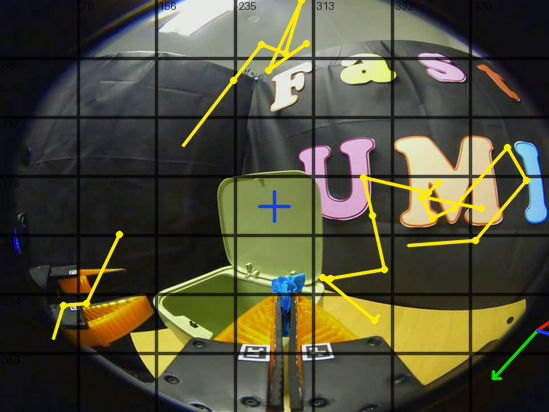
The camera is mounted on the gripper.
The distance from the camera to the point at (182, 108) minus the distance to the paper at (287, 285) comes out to 55.3 cm.
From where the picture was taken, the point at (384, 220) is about 50.4 cm away.
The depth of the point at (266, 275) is 31.3 cm.
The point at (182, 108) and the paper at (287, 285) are 95.4 cm apart.
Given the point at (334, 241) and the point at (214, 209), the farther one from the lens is the point at (214, 209).
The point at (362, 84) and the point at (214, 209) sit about 93.0 cm from each other.
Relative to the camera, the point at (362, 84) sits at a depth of 50.7 cm.
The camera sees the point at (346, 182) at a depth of 59.4 cm.
